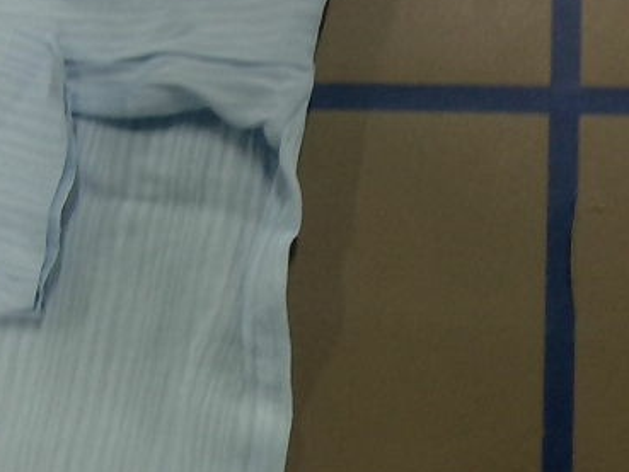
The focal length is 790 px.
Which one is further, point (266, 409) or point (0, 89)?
point (0, 89)

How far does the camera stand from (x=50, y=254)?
27.4cm

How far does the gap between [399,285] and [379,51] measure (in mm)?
83

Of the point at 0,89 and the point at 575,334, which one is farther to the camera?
the point at 0,89

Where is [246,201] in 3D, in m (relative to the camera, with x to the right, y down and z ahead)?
(-0.024, -0.012, 0.275)

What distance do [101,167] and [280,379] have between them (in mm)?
98

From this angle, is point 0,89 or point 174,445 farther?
point 0,89

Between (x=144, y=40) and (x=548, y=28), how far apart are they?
142 millimetres

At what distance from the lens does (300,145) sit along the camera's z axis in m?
0.273

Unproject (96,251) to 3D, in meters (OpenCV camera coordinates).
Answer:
(-0.077, 0.005, 0.277)

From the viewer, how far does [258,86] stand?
0.882ft

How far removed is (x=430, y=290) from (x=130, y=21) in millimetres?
145

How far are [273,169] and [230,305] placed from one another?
0.049m

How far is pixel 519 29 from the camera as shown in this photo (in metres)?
0.276

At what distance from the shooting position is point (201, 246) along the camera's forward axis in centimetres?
27.4

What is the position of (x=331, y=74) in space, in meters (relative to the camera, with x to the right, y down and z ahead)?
(0.006, -0.057, 0.281)

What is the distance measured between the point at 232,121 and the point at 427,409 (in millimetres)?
117

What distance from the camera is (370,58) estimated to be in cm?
28.0

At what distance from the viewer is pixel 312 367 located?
0.264 metres

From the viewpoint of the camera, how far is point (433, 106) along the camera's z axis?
0.901 ft

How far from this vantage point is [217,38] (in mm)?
282
